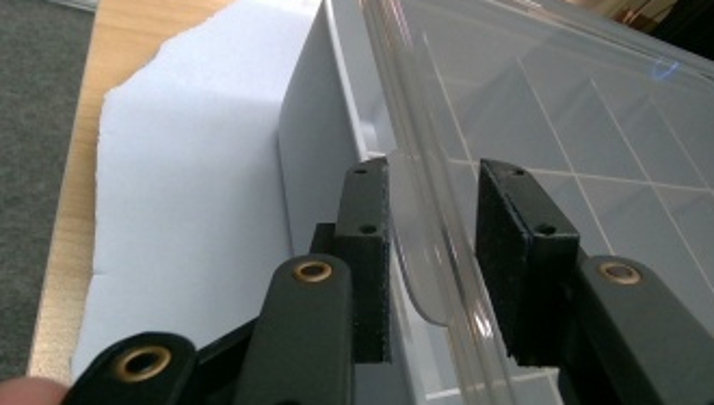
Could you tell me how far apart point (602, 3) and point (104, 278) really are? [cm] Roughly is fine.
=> 206 cm.
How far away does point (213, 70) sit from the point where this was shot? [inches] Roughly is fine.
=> 9 in.
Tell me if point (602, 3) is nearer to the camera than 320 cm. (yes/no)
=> Yes.
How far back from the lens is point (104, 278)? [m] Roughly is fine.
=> 0.16 m.
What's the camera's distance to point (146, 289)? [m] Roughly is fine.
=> 0.17 m.
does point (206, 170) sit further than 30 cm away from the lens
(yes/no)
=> No.
